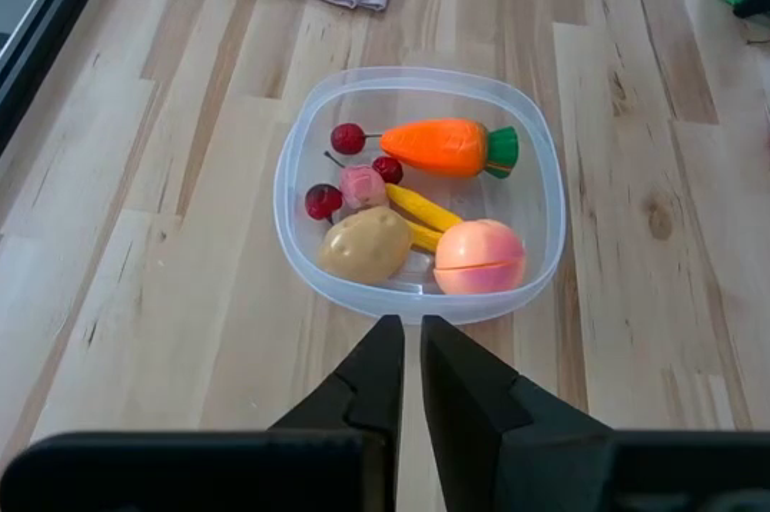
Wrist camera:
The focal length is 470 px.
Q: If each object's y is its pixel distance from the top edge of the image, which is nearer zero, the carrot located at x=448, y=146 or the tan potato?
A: the carrot
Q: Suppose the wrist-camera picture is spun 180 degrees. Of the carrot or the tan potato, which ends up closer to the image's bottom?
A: the carrot
